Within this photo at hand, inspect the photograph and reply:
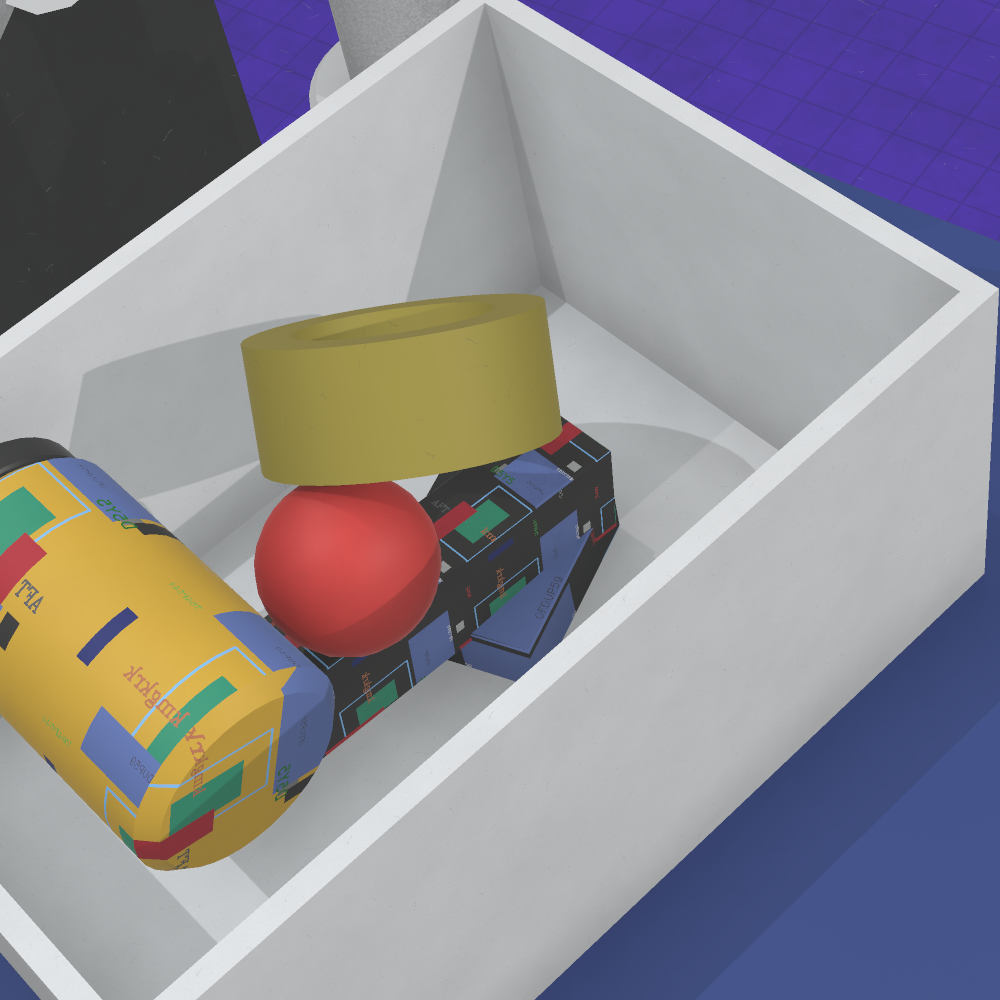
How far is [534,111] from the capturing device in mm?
876

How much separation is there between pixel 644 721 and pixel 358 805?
164mm

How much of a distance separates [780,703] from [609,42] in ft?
4.652

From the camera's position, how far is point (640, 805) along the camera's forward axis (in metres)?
0.747

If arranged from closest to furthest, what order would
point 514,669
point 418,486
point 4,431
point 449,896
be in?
point 449,896
point 4,431
point 514,669
point 418,486

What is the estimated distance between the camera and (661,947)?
78.0 centimetres

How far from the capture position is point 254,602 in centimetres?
89.8

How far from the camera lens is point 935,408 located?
2.420ft

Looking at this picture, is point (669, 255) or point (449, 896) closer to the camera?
point (449, 896)

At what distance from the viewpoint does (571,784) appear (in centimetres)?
70.0

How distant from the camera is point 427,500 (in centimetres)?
83.0

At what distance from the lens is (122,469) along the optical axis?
85.1 cm

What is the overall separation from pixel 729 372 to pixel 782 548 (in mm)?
191

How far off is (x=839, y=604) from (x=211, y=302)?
0.884 feet

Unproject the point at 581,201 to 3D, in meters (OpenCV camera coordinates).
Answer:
(0.034, -0.125, 0.896)

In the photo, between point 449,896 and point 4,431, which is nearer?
point 449,896

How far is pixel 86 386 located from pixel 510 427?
17.6 centimetres

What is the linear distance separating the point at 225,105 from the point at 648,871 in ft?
2.194

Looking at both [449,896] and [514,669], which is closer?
[449,896]

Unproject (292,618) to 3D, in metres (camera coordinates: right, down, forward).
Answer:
(-0.073, 0.041, 0.746)

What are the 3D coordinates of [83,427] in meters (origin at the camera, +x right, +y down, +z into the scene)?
(-0.161, -0.028, 0.822)

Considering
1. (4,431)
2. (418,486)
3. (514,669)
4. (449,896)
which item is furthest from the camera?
(418,486)

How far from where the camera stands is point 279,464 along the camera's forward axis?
2.469 ft
